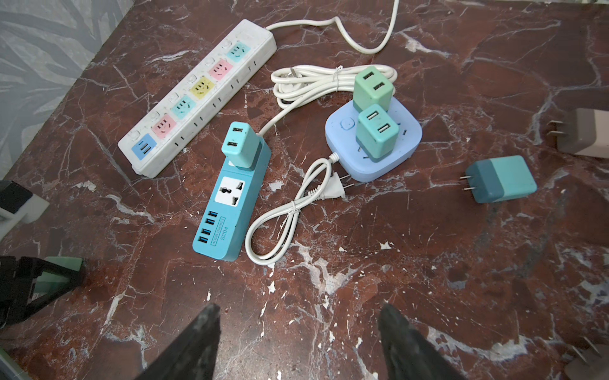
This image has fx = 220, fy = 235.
If the rule is 'grab the white power strip at <197, 98> unless it is farther from the camera than the loose teal plug at <500, 179>', should the white power strip at <197, 98> be grabbed?
no
Suppose a sheet of paper hides the photo's left half. Would most of the round blue socket hub at <405, 144> be hidden?
no
Would sliding the round blue socket hub at <405, 144> a little rightward in the image bring it nearer to the white power strip at <197, 98>?
no
Reading the picture downward from its upper edge, which comes last, the blue power strip at <235, 197> or the white power strip at <197, 98>?
the blue power strip
Horizontally speaking, is the loose teal plug at <500, 179> between the white power strip at <197, 98> and the right edge of the image?
yes
Coming at the blue power strip at <235, 197> from the side opposite the loose teal plug at <500, 179>: is that the left or right in the camera image?
left
